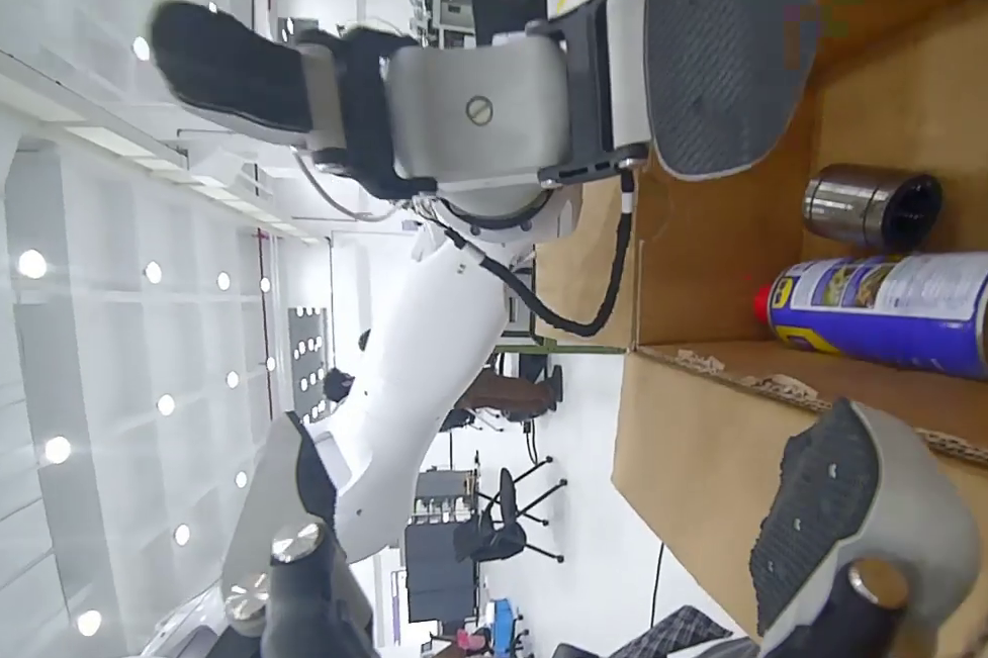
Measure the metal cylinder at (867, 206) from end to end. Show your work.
Physical span ~ 8.2 cm
Edges: (804, 196), (935, 218)
Span in the image = sqrt((935 - 804)**2 + (218 - 196)**2) = 133 px
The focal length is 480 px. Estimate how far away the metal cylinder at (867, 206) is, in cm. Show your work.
Depth = focal length * physical span / span in the image = 480 * 8.2 / 133 = 29.6 cm
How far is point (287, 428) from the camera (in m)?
0.105
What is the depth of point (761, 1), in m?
0.106
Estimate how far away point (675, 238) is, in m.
0.384
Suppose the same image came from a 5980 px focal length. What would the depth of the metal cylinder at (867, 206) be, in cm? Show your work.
Depth = focal length * physical span / span in the image = 5980 * 8.2 / 133 = 368.7 cm
